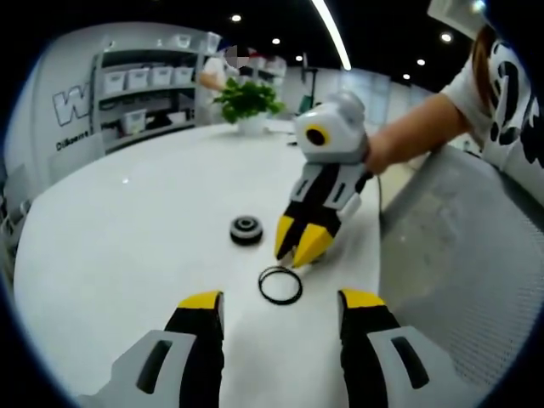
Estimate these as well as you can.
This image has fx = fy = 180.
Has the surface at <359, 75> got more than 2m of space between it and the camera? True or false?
True

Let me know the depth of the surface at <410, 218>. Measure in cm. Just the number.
24.6

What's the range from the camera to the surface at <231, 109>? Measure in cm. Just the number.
75.5

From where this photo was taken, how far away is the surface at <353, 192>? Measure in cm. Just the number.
17.1

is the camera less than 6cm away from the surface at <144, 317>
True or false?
False

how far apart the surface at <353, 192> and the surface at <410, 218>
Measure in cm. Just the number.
17.1

